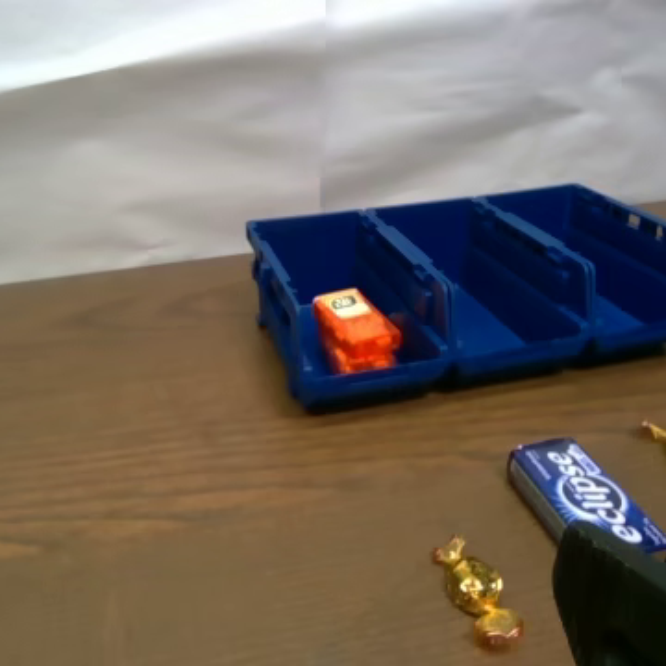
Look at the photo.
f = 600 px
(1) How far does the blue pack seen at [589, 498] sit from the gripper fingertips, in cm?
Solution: 26.0 cm
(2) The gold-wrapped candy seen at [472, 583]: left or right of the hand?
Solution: right
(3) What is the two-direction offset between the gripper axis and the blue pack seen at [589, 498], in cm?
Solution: 15.5 cm right, then 12.9 cm down
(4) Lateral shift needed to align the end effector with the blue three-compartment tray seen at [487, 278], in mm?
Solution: 166 mm right
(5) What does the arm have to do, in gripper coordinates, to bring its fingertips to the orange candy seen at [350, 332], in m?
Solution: 0.046 m right, then 0.103 m down, then 0.291 m forward
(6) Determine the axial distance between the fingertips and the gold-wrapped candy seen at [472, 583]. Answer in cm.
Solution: 12.6 cm
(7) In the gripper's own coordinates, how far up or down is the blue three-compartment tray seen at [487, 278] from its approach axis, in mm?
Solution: 105 mm down
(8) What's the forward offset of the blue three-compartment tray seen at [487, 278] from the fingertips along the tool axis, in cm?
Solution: 40.1 cm
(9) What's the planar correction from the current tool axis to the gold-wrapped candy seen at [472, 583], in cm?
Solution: 9.1 cm right, then 14.6 cm down
